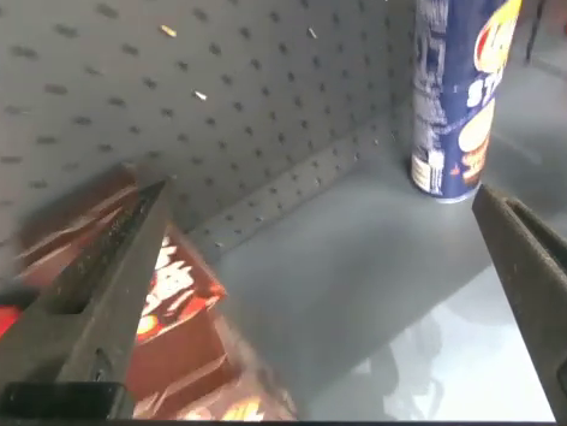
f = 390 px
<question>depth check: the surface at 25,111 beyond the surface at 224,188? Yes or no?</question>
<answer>No.</answer>
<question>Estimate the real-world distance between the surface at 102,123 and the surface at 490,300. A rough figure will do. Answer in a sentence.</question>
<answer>From the surface at 102,123 to the surface at 490,300 it is 12 in.</answer>
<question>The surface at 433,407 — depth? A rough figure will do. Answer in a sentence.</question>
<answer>The picture puts the surface at 433,407 at a depth of 11 in.</answer>
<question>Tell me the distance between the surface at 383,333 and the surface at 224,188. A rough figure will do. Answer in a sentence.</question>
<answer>The Euclidean distance from the surface at 383,333 to the surface at 224,188 measures 7 in.</answer>
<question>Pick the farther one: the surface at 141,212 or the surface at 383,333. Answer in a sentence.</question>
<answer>Between the surface at 141,212 and the surface at 383,333, the object deeper in the scene is the surface at 383,333.</answer>
